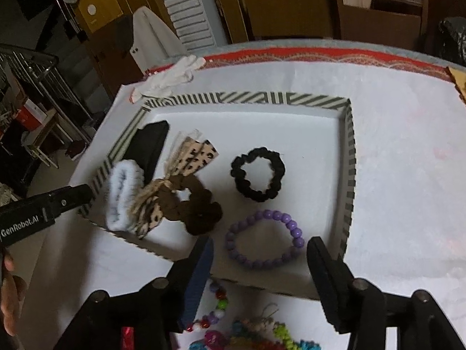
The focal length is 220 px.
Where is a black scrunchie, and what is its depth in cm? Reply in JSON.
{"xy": [242, 185], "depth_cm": 23.7}
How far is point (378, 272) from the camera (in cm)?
17.1
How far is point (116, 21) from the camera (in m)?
0.665
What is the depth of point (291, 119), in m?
0.284
